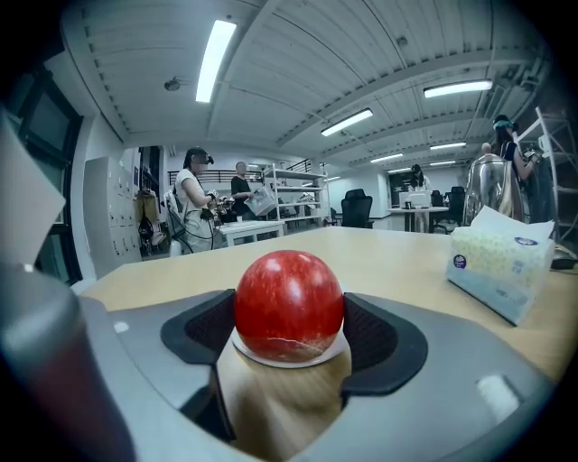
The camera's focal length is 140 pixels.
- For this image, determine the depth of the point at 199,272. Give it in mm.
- It's 279 millimeters away.
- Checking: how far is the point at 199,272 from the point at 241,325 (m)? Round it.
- ~0.28 meters
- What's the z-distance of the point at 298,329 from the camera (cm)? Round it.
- Looks like 6 centimeters.
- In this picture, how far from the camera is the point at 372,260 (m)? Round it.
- Estimated at 0.26 meters.
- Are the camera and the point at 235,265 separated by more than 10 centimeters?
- Yes.
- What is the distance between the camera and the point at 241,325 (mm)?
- That's 72 millimeters.
